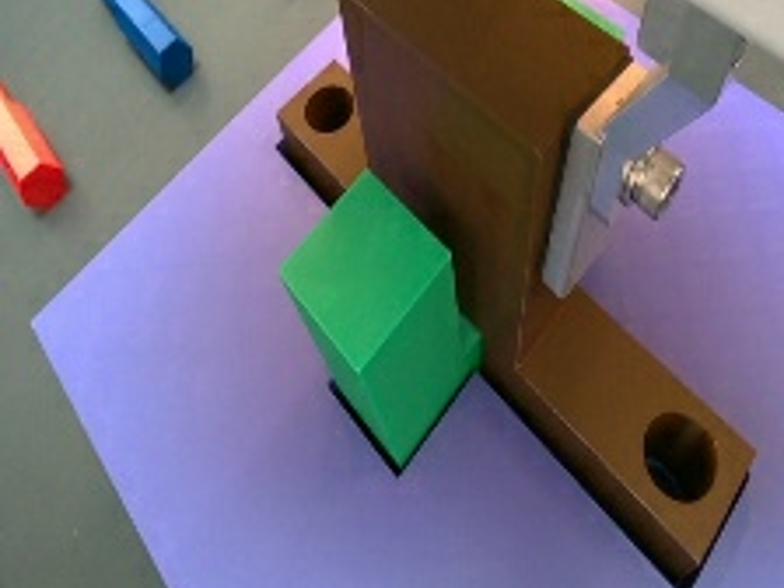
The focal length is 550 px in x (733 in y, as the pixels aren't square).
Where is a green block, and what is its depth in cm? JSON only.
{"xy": [372, 285], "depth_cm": 12.8}
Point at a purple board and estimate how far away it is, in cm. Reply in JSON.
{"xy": [309, 575], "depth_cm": 15.6}
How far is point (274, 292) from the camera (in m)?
0.193
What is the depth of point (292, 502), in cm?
16.4
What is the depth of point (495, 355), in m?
0.180
